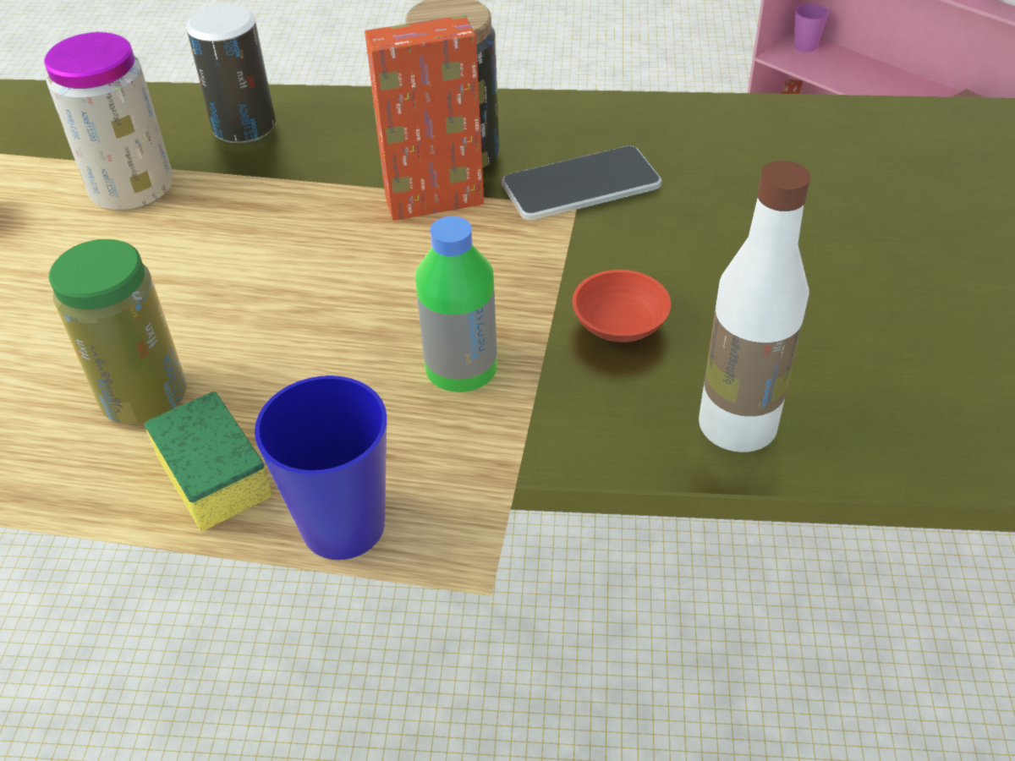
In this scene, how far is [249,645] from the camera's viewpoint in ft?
5.664

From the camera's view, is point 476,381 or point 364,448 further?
point 476,381

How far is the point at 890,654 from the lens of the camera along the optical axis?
1.689m

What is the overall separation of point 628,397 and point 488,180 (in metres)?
0.313

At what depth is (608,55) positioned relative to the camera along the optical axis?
9.628 ft

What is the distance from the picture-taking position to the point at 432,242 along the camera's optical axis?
0.797 meters

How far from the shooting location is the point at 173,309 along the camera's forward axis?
954 millimetres

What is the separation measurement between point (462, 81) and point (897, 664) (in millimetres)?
1187

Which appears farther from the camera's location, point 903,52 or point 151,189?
point 903,52

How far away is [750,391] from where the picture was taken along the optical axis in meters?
0.781

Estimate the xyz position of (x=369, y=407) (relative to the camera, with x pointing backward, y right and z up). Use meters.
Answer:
(-0.738, -0.093, -0.018)

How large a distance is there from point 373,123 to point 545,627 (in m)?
0.905

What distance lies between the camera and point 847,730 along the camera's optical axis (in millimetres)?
1607

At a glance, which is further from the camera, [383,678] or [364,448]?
[383,678]

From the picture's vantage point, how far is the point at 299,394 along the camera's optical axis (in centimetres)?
73.9

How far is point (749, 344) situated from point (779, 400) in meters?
0.071

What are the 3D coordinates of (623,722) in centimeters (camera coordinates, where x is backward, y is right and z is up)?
(-162.3, 17.1, -50.4)
